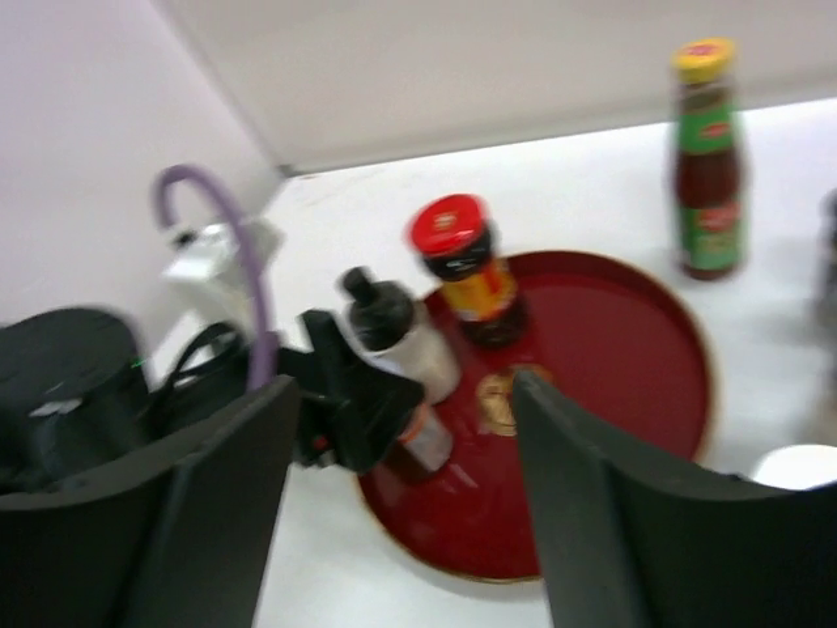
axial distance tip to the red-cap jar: 21.7 cm.
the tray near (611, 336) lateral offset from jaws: Right: 16.7 cm.
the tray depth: 43.4 cm.
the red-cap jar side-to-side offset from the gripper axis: Right: 3.0 cm.
